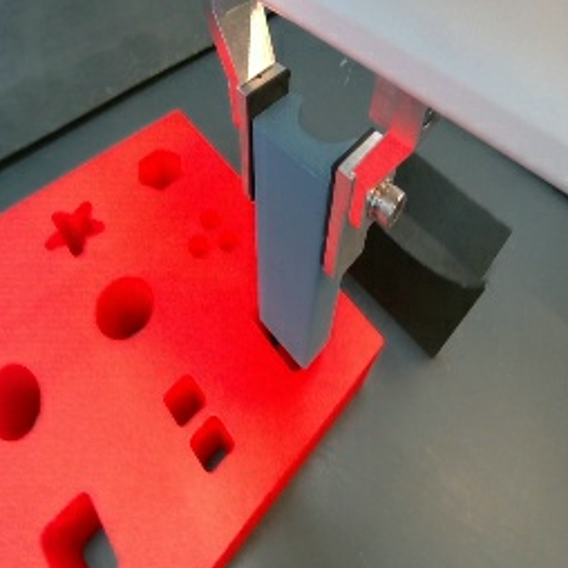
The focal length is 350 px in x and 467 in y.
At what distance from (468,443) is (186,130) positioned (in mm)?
281

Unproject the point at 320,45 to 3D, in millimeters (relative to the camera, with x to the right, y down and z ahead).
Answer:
(48, -233, 457)

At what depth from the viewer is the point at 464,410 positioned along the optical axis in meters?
0.258

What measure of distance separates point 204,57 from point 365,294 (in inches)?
11.82

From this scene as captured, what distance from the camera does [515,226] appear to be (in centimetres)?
34.4

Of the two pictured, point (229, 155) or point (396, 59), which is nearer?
point (396, 59)

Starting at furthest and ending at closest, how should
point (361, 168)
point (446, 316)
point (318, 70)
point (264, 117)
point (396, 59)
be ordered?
point (318, 70) → point (446, 316) → point (264, 117) → point (361, 168) → point (396, 59)

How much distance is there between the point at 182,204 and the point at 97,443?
0.132 meters

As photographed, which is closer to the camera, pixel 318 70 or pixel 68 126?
pixel 68 126

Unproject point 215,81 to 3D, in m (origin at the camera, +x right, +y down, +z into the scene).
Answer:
(-0.079, -0.176, 0.404)

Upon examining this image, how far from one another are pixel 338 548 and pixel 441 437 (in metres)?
0.094

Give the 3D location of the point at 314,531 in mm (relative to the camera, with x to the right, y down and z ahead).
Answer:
(19, 114, 214)

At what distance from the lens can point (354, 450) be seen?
23.8 centimetres

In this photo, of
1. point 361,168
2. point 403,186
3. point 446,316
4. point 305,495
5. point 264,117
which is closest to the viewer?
point 361,168

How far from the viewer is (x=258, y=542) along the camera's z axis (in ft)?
0.685

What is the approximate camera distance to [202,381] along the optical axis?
19.9 cm

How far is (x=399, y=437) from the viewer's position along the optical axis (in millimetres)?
245

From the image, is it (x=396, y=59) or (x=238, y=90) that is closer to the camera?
(x=396, y=59)

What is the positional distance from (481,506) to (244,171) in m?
0.223

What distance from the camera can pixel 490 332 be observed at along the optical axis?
0.289 m

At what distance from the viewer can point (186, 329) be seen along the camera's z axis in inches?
8.34

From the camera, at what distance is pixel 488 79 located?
6.3 centimetres

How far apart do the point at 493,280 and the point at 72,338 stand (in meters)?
0.331
